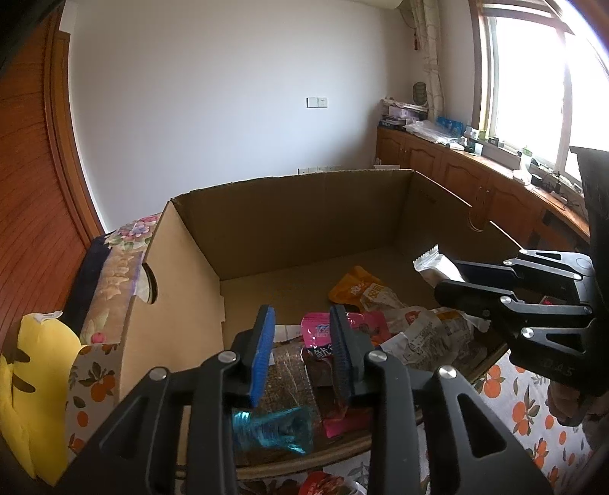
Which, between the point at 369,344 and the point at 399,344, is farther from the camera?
the point at 399,344

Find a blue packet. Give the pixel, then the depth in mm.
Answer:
[270,426], 123 mm

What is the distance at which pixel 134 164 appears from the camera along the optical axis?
1.34 metres

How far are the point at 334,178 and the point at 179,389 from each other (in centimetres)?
24.3

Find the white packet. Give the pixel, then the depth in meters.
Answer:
[434, 265], 0.136 meters

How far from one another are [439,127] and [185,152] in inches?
75.74

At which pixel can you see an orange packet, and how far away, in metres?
(353, 289), 0.258 metres

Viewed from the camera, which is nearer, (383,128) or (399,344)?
(399,344)

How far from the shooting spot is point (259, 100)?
4.664 ft

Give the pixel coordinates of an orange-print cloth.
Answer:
(533,419)

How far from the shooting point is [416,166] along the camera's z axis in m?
1.55

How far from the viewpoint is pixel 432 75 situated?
1.24 metres

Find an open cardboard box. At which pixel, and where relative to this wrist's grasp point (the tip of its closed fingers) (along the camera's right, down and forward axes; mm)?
(289,213), offset (-15, -79, 130)

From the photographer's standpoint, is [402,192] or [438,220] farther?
[402,192]

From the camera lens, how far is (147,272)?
0.14m

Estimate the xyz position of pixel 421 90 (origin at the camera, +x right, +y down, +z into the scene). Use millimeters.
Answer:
(1067, -1458, 1540)

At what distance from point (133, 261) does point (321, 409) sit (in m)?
0.80

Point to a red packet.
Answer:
[323, 487]

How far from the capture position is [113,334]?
0.41 metres

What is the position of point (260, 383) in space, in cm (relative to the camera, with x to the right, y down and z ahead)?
(-1.6, 4.9, 7.6)

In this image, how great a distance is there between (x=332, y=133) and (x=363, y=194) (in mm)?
1739

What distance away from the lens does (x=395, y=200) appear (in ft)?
0.96

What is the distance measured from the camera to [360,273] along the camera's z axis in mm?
281
